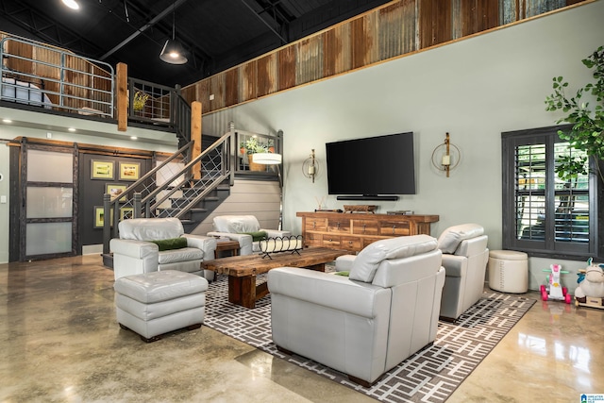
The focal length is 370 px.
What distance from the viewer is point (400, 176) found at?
5.78 metres

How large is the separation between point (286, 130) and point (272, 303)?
17.8ft

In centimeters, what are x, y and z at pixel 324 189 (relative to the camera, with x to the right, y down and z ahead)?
(42, -23, 704)

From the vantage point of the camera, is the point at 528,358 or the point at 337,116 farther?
the point at 337,116

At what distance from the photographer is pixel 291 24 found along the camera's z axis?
25.1ft

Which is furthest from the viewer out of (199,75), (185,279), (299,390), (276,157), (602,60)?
(199,75)

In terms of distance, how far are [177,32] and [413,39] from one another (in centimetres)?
628

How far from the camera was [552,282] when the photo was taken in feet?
14.0

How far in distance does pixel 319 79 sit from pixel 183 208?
11.1 ft

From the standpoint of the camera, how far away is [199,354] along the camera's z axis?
2.72 meters

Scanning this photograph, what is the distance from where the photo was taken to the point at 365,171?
20.3 feet

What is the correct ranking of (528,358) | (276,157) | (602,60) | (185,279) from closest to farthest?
(528,358) < (185,279) < (602,60) < (276,157)

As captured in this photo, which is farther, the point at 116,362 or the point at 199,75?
the point at 199,75

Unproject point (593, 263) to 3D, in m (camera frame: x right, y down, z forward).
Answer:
(3.31, 0.71, 4.25)

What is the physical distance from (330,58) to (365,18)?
0.89 m

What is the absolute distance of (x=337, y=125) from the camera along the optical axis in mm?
6824

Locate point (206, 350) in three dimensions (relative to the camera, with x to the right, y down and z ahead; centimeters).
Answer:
(-72, 111, 279)

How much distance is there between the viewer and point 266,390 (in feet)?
7.23

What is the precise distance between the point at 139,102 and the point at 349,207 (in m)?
5.62

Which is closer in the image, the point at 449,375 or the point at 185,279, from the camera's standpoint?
the point at 449,375

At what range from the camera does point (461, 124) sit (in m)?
5.27

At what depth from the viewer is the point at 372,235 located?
570 cm

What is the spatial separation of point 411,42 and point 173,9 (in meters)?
5.18
